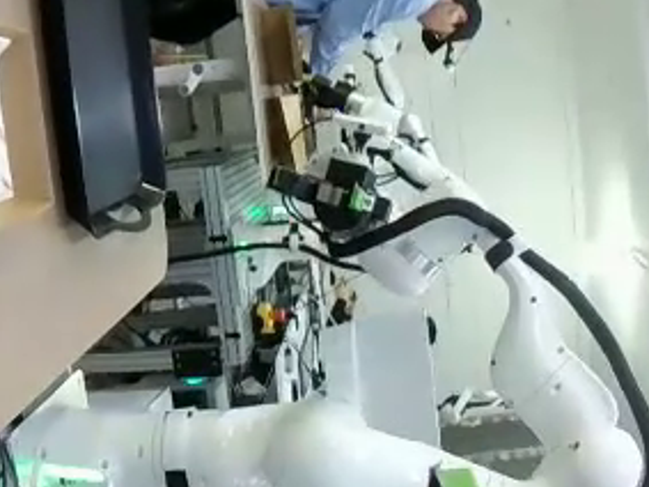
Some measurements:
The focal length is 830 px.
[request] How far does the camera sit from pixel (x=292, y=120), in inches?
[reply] About 95.6 inches
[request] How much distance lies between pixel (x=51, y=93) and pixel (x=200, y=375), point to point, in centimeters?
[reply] About 190.5 centimeters
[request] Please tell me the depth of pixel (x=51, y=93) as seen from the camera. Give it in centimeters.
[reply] About 73.6 centimeters
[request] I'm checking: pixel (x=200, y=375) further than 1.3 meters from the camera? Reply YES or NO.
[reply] YES
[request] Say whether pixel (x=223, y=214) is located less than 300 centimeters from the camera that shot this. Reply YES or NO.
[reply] YES
